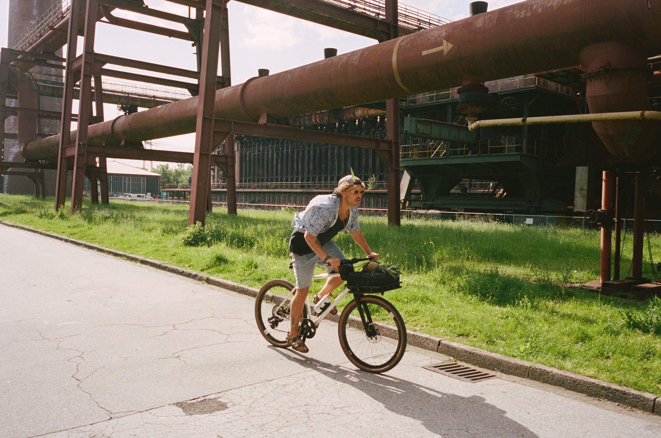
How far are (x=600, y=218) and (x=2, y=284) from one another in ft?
32.1

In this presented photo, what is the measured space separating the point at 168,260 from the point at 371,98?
5699 mm

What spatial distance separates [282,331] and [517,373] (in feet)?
7.72

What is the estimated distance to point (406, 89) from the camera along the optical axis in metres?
9.51

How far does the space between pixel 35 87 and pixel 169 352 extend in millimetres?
37579

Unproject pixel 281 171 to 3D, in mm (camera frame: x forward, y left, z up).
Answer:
(46287, 4652, 4558)

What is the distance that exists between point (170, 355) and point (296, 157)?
1596 inches

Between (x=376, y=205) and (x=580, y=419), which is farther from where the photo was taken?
(x=376, y=205)

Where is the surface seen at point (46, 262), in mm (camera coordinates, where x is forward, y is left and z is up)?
(10490, 6169, -949)

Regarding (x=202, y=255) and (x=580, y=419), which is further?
(x=202, y=255)

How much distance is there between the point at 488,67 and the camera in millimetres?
8057

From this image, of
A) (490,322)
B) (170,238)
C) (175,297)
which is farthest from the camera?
(170,238)

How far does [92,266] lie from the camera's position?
33.6ft

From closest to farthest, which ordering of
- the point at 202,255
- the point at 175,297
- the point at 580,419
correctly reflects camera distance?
1. the point at 580,419
2. the point at 175,297
3. the point at 202,255

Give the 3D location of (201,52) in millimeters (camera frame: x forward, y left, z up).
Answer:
(20370, 5437, 7029)

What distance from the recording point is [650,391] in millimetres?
3828

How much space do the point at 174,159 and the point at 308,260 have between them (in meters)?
19.5

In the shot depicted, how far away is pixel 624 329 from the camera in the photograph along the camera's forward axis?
5.26m

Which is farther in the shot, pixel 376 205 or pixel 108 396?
pixel 376 205

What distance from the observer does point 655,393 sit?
381 cm

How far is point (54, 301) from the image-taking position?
6951 millimetres

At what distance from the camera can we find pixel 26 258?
1100cm

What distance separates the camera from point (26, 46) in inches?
1174
